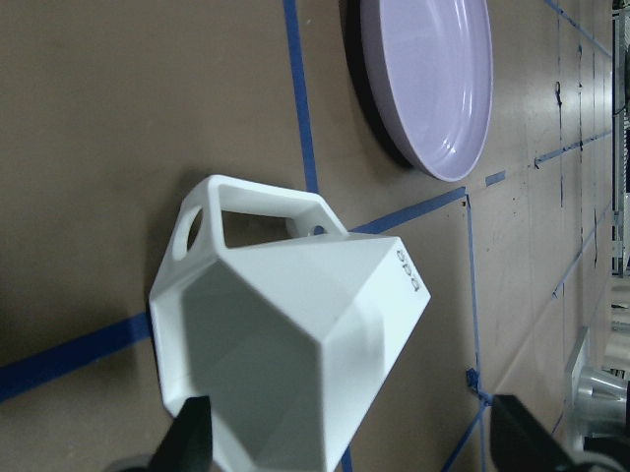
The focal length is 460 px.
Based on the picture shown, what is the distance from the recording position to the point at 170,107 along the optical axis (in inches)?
6.91

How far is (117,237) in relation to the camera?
15.9cm

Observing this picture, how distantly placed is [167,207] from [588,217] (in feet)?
3.928

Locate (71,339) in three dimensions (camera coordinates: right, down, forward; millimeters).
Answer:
(-80, 34, 147)

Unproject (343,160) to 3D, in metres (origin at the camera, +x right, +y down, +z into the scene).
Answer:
(0.014, -0.044, 0.268)

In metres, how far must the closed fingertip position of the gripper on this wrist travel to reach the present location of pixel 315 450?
0.029

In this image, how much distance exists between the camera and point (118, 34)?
15.8 cm

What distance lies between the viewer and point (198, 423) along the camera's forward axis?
0.427 feet

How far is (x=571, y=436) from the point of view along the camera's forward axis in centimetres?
93.9

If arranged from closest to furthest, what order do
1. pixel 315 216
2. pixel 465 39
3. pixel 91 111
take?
pixel 91 111, pixel 315 216, pixel 465 39

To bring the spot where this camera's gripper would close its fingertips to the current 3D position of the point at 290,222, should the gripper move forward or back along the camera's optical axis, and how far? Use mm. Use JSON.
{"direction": "forward", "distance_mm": 66}

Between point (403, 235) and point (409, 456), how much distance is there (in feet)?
0.560

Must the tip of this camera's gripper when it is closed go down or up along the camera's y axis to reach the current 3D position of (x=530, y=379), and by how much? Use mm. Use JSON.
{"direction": "down", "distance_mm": 151}

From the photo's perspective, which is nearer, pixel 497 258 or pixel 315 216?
pixel 315 216

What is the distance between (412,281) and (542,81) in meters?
0.619

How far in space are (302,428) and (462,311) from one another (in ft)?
1.075

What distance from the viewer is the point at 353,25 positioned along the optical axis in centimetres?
27.5

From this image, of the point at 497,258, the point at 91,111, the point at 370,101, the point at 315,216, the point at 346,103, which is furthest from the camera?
the point at 497,258

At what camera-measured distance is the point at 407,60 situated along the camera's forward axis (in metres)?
0.320

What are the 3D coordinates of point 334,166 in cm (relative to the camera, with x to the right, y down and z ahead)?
(0.9, -4.0, 26.2)

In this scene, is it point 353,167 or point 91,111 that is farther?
point 353,167

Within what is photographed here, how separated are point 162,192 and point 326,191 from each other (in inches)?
4.14

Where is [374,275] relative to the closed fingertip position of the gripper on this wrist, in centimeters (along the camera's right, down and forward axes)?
(1.0, -4.3, 1.7)

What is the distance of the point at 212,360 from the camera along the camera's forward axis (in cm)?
16.1

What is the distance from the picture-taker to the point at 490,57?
401mm

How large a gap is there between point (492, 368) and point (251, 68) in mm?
443
